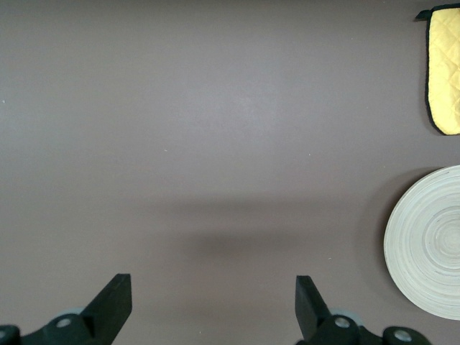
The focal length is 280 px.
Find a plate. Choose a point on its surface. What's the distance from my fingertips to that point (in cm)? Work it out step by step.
Where the fingertips would meet: at (214, 280), depth ~ 16.4 cm
Plate: at (422, 233), depth ~ 52.6 cm
Ahead = object depth - fingertip depth = 52.6 - 16.4 = 36.2 cm
Right of the fingertips ~ 37.2 cm
Down from the fingertips ~ 4.9 cm
Distance = sqrt(ahead**2 + right**2 + down**2) = sqrt(36.2**2 + 37.2**2 + 4.9**2) = 52.1 cm
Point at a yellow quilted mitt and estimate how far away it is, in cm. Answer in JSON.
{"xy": [443, 30], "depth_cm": 49.3}
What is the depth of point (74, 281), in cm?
58.5
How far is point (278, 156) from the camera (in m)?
0.538
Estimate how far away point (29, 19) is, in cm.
53.0
